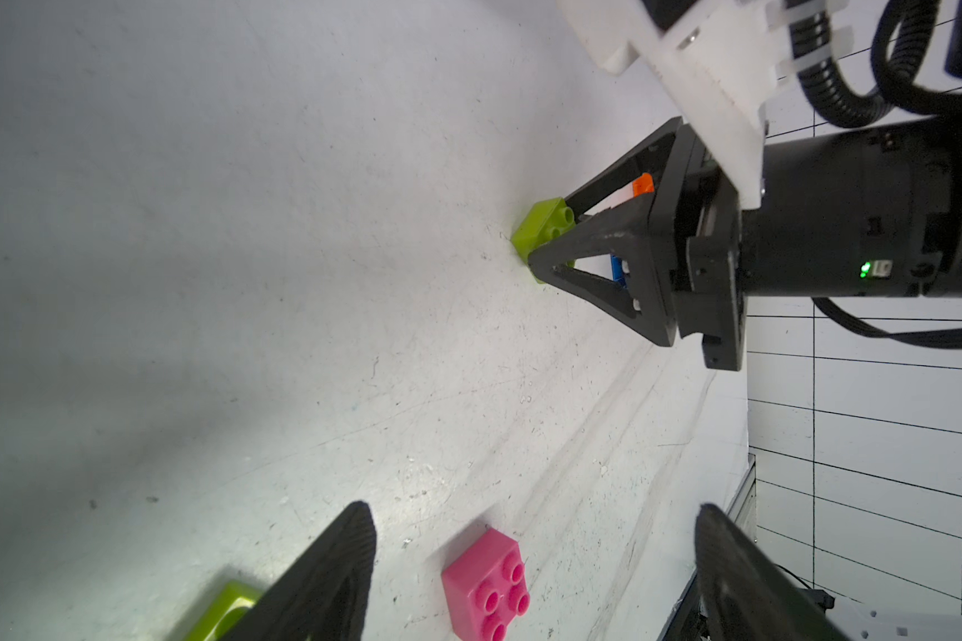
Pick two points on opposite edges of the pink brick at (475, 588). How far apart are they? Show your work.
Real size ≈ 3.6 cm
Opposite edges: (445, 595), (525, 578)
Size in pixels = sqrt((525 - 445)^2 + (595 - 578)^2) = 82 px
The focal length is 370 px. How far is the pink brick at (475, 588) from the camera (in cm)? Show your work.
Depth = focal length * real size / size in pixels = 370 * 3.6 / 82 = 16.2 cm
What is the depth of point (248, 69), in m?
0.11
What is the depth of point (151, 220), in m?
0.10
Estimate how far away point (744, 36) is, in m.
0.10
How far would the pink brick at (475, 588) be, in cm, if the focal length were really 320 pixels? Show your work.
Depth = focal length * real size / size in pixels = 320 * 3.6 / 82 = 14.0 cm
